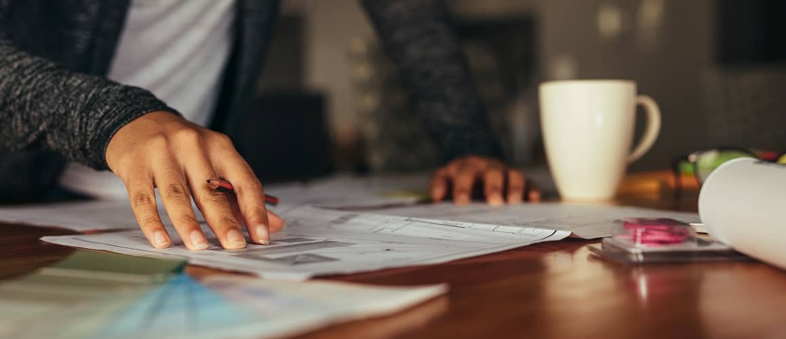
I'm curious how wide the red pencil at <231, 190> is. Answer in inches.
Around 0.3 inches across.
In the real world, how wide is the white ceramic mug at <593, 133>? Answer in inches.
My estimate is 4.4 inches.
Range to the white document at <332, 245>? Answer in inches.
Its depth is about 30.9 inches.
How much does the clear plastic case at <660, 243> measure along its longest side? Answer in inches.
close to 4.1 inches
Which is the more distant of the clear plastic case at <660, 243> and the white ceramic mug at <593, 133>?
That's the white ceramic mug.
